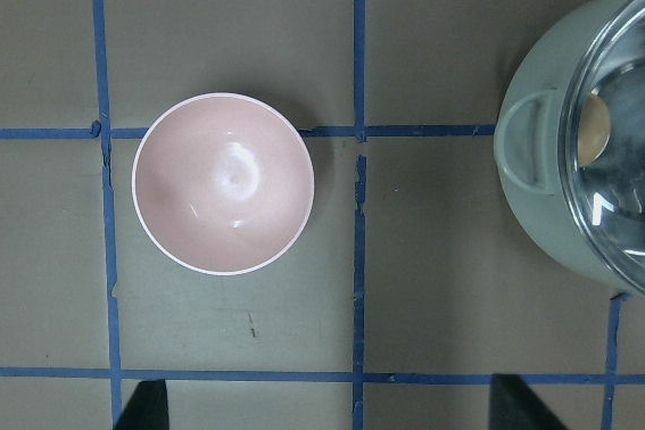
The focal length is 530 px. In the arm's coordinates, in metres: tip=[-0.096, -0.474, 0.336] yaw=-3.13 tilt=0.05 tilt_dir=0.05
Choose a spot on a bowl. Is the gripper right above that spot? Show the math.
Bowl: pixel (224, 172)
Where the gripper would land: (316, 223)
Offset right in the picture ~ -0.084 m
Offset up in the picture ~ 0.050 m
Picture right, in the arm's axes = (cos(yaw), sin(yaw)) = (cos(-3.13), sin(-3.13)) = (-1.000, -0.012)
Picture up, in the arm's axes = (-sin(yaw), cos(yaw)) = (0.012, -1.000)
Move = offset right * picture right + offset up * picture up = -0.084 * (-1.000, -0.012) + 0.050 * (0.012, -1.000) = (0.085, -0.049) m
New position = tip + move = (-0.096, -0.474) + (0.085, -0.049) = (-0.011, -0.523) m
Length of the move = sqrt(0.085**2 + (-0.049)**2) = 0.098 m
Lined up (within 0.02 m)? 0.098 >= 0.02, so no
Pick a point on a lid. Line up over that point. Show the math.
Lid: pixel (603, 117)
Where the gripper would land: (316, 223)
Offset right in the picture ~ 0.222 m
Offset up in the picture ~ 0.092 m
Picture right, in the arm's axes = (cos(yaw), sin(yaw)) = (cos(-3.13), sin(-3.13)) = (-1.000, -0.012)
Picture up, in the arm's axes = (-sin(yaw), cos(yaw)) = (0.012, -1.000)
Move = offset right * picture right + offset up * picture up = 0.222 * (-1.000, -0.012) + 0.092 * (0.012, -1.000) = (-0.221, -0.095) m
New position = tip + move = (-0.096, -0.474) + (-0.221, -0.095) = (-0.317, -0.569) m
Length of the move = sqrt((-0.221)**2 + (-0.095)**2) = 0.241 m
Lined up to begin with (within 0.02 m)? 0.241 >= 0.02, so no
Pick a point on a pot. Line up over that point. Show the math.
Pot: pixel (570, 129)
Where the gripper would land: (316, 223)
Offset right in the picture ~ 0.169 m
Offset up in the picture ~ 0.083 m
Picture right, in the arm's axes = (cos(yaw), sin(yaw)) = (cos(-3.13), sin(-3.13)) = (-1.000, -0.012)
Picture up, in the arm's axes = (-sin(yaw), cos(yaw)) = (0.012, -1.000)
Move = offset right * picture right + offset up * picture up = 0.169 * (-1.000, -0.012) + 0.083 * (0.012, -1.000) = (-0.168, -0.085) m
New position = tip + move = (-0.096, -0.474) + (-0.168, -0.085) = (-0.264, -0.559) m
Length of the move = sqrt((-0.168)**2 + (-0.085)**2) = 0.188 m
Lined up to begin with (within 0.02 m)? 0.188 >= 0.02, so no
